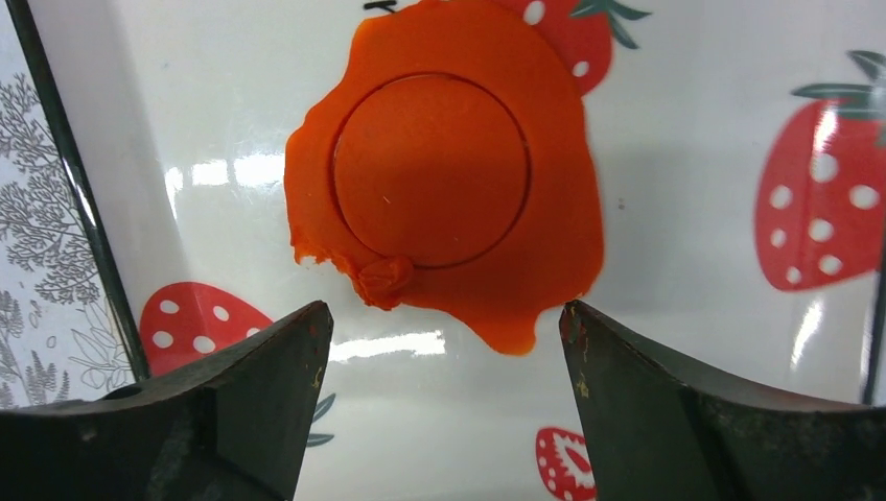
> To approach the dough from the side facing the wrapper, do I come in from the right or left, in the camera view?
left
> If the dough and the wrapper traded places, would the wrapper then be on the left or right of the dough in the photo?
right
